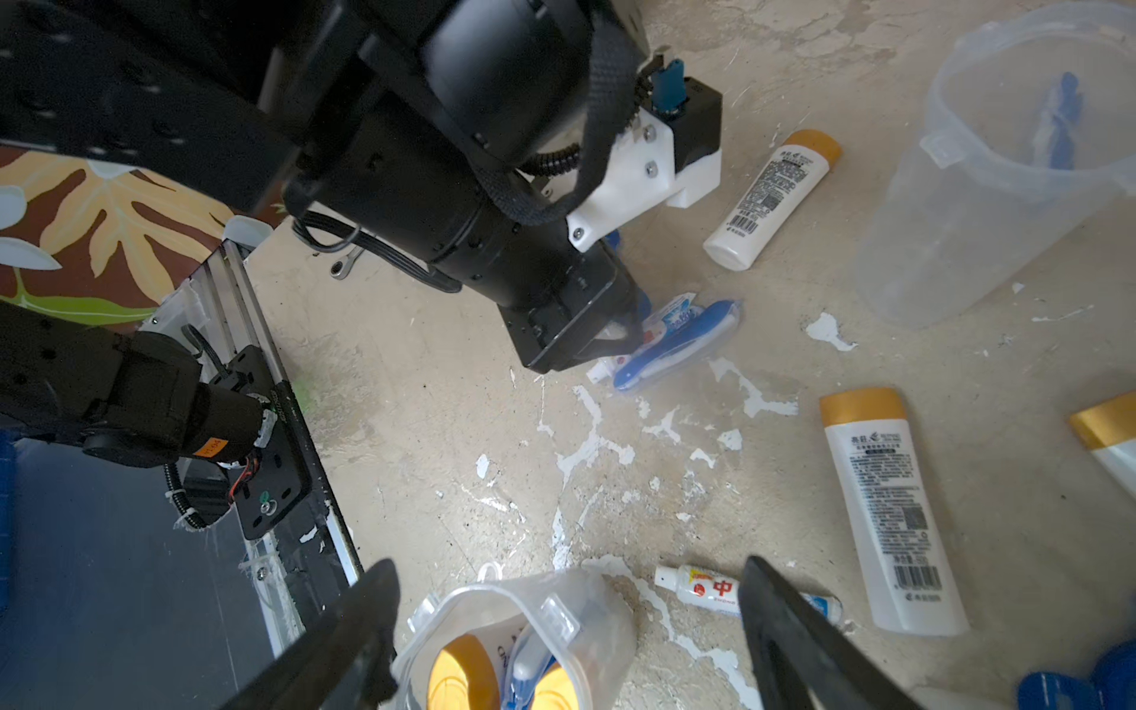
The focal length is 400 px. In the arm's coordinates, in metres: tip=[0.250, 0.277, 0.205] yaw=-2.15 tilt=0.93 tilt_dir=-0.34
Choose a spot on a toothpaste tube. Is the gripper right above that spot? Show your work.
Toothpaste tube: at (704, 587)
Where the gripper would land: (653, 562)
Offset right in the image ≈ 0.029 m
Offset up in the image ≈ -0.012 m
Image right, in the arm's axes = (cos(yaw), sin(yaw)) = (cos(-2.15), sin(-2.15)) = (-0.547, -0.837)
Image up, in the arm's axes = (-sin(yaw), cos(yaw)) = (0.837, -0.547)
Move = offset right × image right + offset up × image up = 0.029 × (-0.547, -0.837) + (-0.012) × (0.837, -0.547) = (-0.026, -0.018) m
Goal = tip + move = (0.250, 0.277) + (-0.026, -0.018) = (0.224, 0.259) m
Length of the move = √((-0.026)² + (-0.018)²) = 0.032 m
Lined up (within 0.02 m)? 0.032 ≥ 0.02, so no
